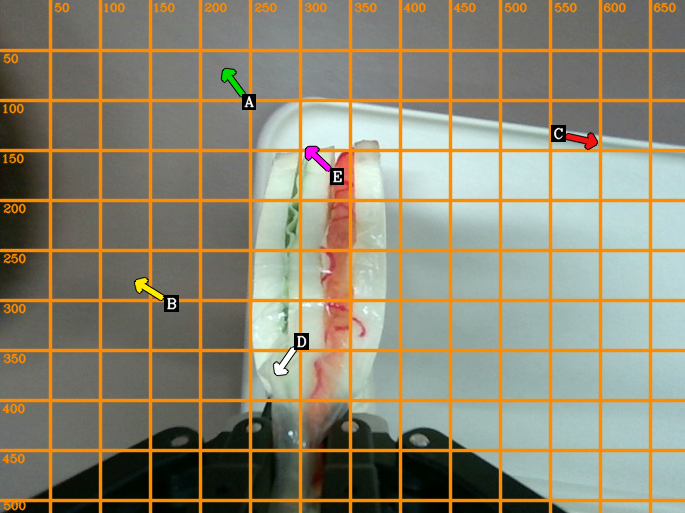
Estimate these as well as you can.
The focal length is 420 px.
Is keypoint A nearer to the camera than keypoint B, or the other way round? keypoint A
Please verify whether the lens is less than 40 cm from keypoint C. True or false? true
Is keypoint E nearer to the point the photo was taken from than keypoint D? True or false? false
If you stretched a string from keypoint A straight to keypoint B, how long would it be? 15.2 cm
